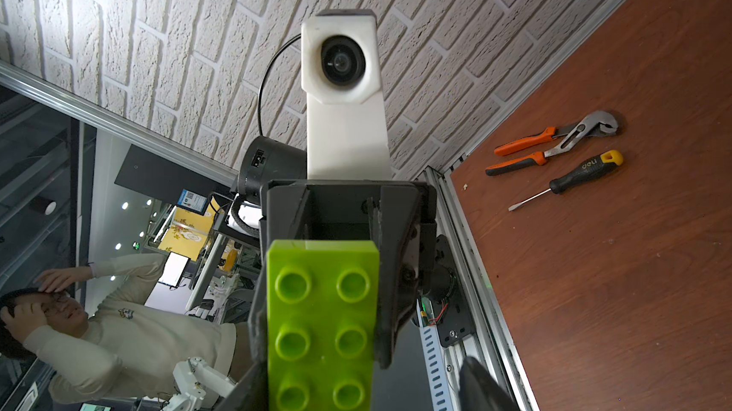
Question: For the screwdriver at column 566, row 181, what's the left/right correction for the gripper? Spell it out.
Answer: right by twenty-eight centimetres

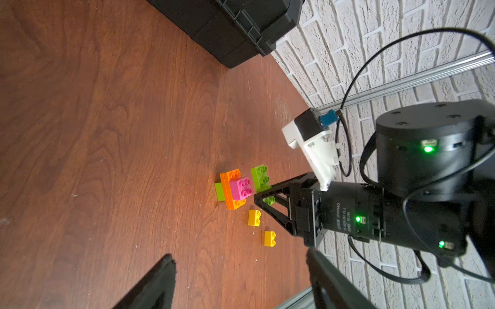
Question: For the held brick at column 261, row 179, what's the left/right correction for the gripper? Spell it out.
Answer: right by three centimetres

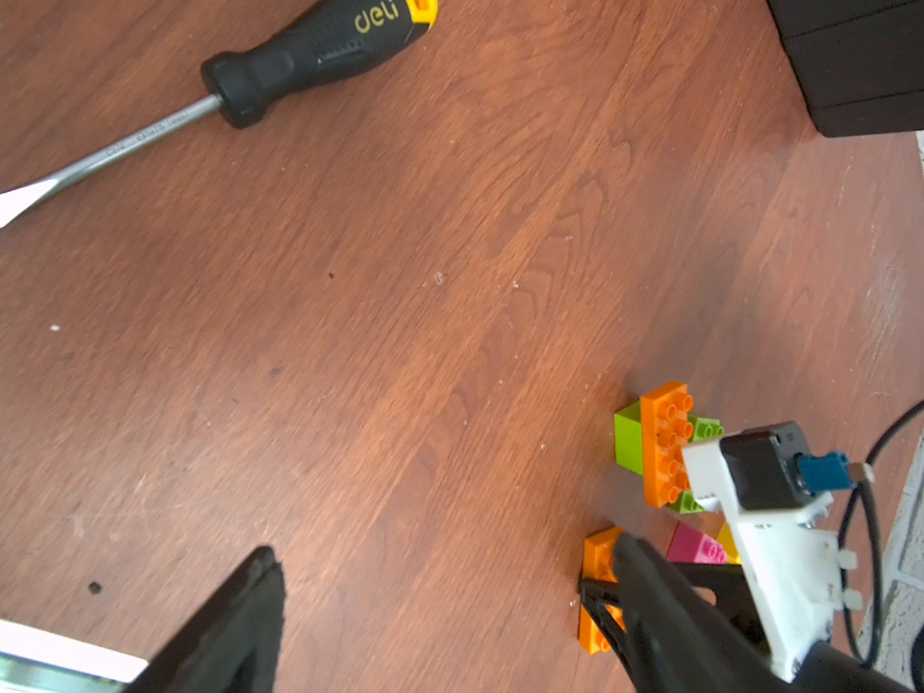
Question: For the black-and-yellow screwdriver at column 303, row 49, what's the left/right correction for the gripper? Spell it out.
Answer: left by five centimetres

